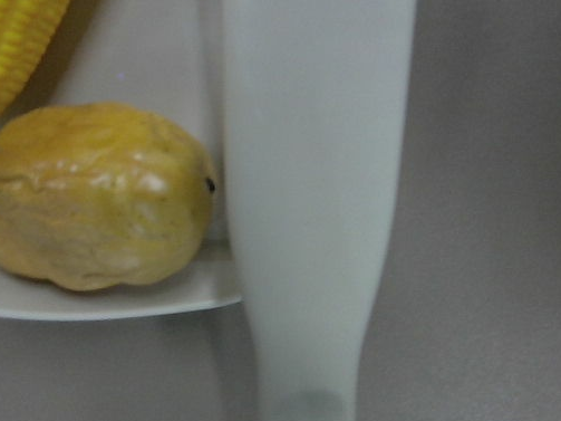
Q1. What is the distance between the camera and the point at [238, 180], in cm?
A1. 13 cm

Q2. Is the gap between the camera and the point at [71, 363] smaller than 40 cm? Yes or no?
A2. yes

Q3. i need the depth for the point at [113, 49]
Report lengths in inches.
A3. 8 in

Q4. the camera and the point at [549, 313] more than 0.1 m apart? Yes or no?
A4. yes

